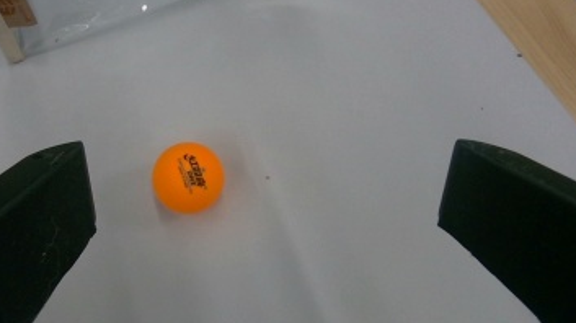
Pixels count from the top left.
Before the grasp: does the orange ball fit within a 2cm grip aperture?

No.

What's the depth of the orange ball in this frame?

Approx. 18.3cm.

